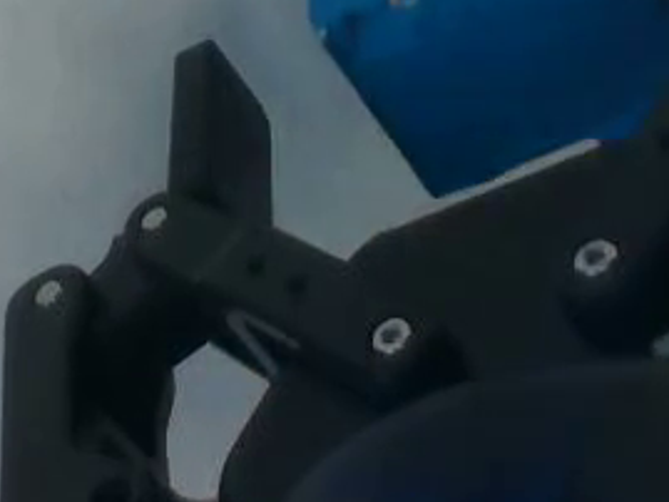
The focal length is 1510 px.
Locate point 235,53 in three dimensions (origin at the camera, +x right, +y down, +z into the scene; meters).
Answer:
(-0.020, -0.039, 0.295)

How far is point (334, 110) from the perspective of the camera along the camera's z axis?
0.306 meters

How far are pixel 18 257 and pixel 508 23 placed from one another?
0.158 meters

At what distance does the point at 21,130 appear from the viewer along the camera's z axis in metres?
0.311

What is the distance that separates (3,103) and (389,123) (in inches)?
4.05

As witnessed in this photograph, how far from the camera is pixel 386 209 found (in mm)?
327

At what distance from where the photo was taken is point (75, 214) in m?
0.330

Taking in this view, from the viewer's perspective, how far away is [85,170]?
0.320m

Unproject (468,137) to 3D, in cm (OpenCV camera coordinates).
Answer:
(2.1, -1.8, 23.9)

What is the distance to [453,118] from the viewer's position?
0.236 meters

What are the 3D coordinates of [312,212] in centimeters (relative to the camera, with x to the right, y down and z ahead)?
(-0.5, -0.8, 32.8)

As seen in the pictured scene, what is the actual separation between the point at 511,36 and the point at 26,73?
0.117m

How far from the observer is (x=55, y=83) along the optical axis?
301 millimetres

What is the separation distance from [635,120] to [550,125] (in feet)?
0.045

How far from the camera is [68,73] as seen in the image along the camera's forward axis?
299 millimetres

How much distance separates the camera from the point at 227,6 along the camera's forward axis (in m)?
0.286
